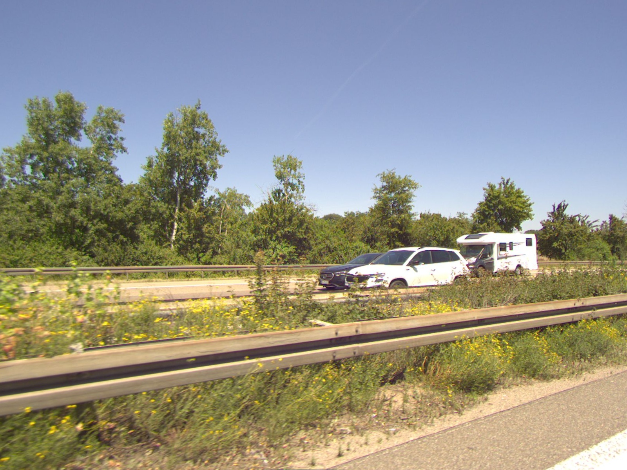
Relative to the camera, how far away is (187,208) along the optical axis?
966 inches

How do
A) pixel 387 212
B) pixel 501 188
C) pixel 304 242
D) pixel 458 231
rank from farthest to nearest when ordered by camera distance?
pixel 501 188 > pixel 458 231 > pixel 387 212 > pixel 304 242

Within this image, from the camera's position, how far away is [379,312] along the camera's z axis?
163 inches

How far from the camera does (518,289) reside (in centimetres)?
540

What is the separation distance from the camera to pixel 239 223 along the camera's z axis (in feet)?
90.8

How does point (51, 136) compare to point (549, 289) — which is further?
point (51, 136)

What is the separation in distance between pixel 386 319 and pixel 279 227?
79.0ft

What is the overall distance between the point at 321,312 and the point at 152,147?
79.5ft

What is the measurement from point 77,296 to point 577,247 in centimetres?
5998

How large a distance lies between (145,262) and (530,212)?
38.8 metres

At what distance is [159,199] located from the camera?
2584cm

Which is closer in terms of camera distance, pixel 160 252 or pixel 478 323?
pixel 478 323

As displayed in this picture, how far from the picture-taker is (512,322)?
15.6 feet

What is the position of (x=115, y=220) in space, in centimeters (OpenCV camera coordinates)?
(-1147, -79, 2208)

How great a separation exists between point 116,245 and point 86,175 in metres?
4.53

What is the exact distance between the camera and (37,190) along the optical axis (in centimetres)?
2105

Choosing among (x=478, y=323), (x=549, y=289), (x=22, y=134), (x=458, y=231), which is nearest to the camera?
(x=478, y=323)

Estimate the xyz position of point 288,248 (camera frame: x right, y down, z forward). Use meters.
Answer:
(-1.82, 0.93, 27.70)

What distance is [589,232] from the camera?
52165mm

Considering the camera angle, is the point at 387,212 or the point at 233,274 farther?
the point at 387,212

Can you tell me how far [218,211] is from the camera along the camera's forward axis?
2662 centimetres

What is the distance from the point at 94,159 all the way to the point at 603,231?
62.4 meters

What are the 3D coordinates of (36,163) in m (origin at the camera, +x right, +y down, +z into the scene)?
(-15.76, -3.91, 21.69)
